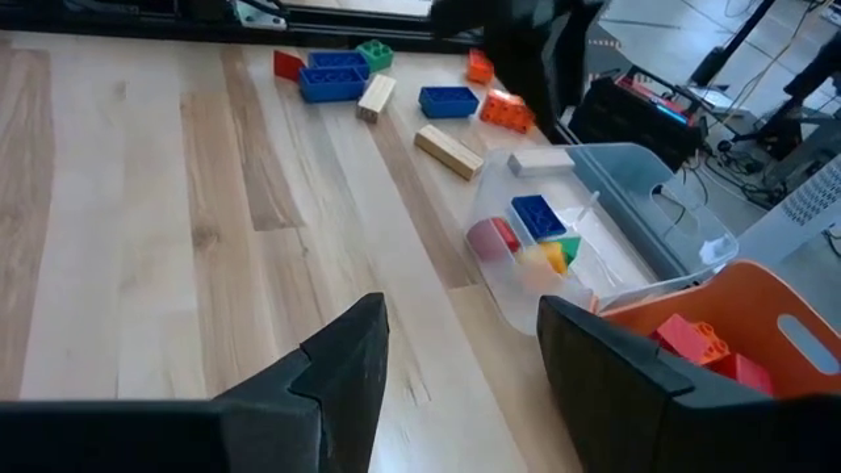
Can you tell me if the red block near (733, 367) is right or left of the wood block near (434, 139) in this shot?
Right.
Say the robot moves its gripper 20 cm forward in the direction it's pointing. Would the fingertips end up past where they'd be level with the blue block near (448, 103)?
No.
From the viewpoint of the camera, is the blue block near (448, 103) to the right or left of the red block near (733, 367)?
Left.
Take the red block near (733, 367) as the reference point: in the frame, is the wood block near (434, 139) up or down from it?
Up.
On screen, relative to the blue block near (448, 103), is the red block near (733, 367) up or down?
Down.
